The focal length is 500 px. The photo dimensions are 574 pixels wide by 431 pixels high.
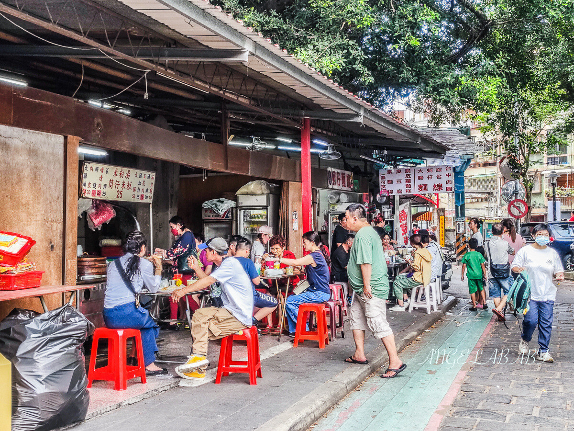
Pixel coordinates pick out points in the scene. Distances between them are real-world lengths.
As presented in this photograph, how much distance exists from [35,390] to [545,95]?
19483mm

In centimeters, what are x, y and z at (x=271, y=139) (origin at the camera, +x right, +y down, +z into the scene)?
(-38, -192, 1278)

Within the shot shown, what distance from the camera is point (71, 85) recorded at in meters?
8.35

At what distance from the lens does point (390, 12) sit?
12.4 metres

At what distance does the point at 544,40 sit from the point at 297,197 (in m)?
8.84

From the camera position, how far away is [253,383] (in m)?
5.36

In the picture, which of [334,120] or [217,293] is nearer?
[217,293]

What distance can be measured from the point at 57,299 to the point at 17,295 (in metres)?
1.61

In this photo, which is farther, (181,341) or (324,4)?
(324,4)

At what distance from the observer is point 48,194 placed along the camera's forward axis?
5953 millimetres

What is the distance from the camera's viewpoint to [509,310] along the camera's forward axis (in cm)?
1112

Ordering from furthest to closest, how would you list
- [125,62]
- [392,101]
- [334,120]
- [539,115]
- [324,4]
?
[539,115] → [392,101] → [324,4] → [334,120] → [125,62]

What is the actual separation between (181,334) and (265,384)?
302cm

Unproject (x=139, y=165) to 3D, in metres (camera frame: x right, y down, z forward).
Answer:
(-3.01, -1.02, 10.31)

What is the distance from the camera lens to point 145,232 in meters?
10.4

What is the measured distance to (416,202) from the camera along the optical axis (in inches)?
910

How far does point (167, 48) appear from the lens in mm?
5738

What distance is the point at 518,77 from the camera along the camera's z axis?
49.0 ft

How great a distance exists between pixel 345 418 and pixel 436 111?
14.3 m

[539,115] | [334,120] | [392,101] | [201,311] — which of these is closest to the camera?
[201,311]

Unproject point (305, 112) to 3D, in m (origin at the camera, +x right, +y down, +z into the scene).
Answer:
(0.33, -1.82, 8.95)

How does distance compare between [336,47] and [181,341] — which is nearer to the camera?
[181,341]

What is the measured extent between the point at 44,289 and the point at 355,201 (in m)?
12.1
